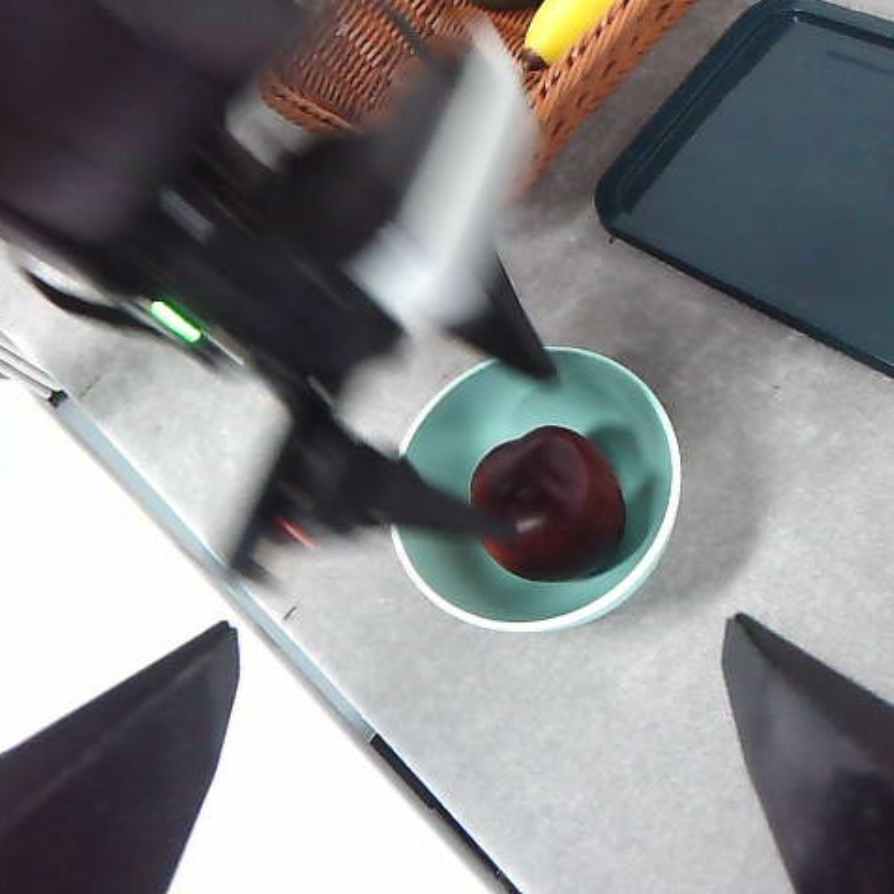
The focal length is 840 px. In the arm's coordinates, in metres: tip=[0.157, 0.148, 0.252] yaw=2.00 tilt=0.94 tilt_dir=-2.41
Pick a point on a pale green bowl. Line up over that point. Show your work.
Pale green bowl: at (598, 398)
Where the gripper would land: (718, 809)
Offset right in the image ≈ -0.022 m
Offset up in the image ≈ 0.154 m
Image right, in the arm's axes = (cos(yaw), sin(yaw)) = (cos(2.00), sin(2.00)) = (-0.416, 0.909)
Image up, in the arm's axes = (-sin(yaw), cos(yaw)) = (-0.909, -0.416)
Move = offset right * image right + offset up * image up = -0.022 * (-0.416, 0.909) + 0.154 * (-0.909, -0.416) = (-0.131, -0.084) m
New position = tip + move = (0.157, 0.148) + (-0.131, -0.084) = (0.026, 0.064) m
Length of the move = sqrt((-0.131)^2 + (-0.084)^2) = 0.156 m
Lined up before the move (within 0.02 m)? 0.156 >= 0.02, so no
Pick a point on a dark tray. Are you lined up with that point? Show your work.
Dark tray: at (851, 171)
Where the gripper would land: (718, 809)
Offset right in the image ≈ 0.098 m
Offset up in the image ≈ 0.270 m
Image right, in the arm's axes = (cos(yaw), sin(yaw)) = (cos(2.00), sin(2.00)) = (-0.416, 0.909)
Image up, in the arm's axes = (-sin(yaw), cos(yaw)) = (-0.909, -0.416)
Move = offset right * image right + offset up * image up = 0.098 * (-0.416, 0.909) + 0.270 * (-0.909, -0.416) = (-0.286, -0.023) m
New position = tip + move = (0.157, 0.148) + (-0.286, -0.023) = (-0.129, 0.125) m
Length of the move = sqrt((-0.286)^2 + (-0.023)^2) = 0.287 m
Lined up (within 0.02 m)? 0.287 >= 0.02, so no
